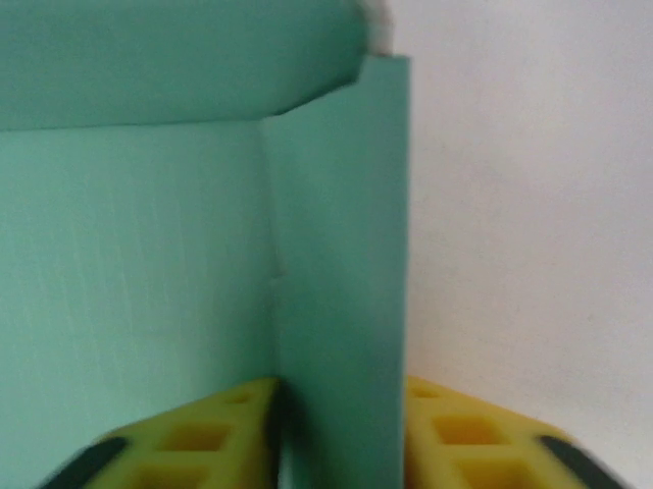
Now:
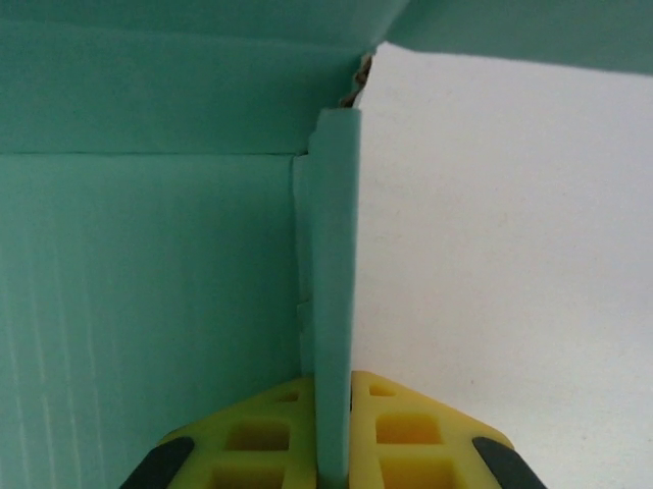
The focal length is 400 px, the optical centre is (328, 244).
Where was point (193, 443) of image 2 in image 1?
on the gripper
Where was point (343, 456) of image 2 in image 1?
on the gripper
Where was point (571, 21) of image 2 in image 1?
out of view
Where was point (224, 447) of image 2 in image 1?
on the gripper
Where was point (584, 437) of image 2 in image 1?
out of view
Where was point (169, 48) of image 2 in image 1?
out of view
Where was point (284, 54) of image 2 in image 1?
out of view
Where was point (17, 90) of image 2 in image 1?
out of view
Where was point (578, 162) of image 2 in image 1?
out of view
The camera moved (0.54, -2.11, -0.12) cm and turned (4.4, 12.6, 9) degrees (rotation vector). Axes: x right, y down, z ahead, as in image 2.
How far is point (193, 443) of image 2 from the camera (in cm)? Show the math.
Same point in image 1: it moves with the camera, so can't triangulate
Depth by eye ≈ 6.3 cm
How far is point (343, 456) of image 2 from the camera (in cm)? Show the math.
Same point in image 1: it moves with the camera, so can't triangulate
Depth by eye ≈ 5.9 cm
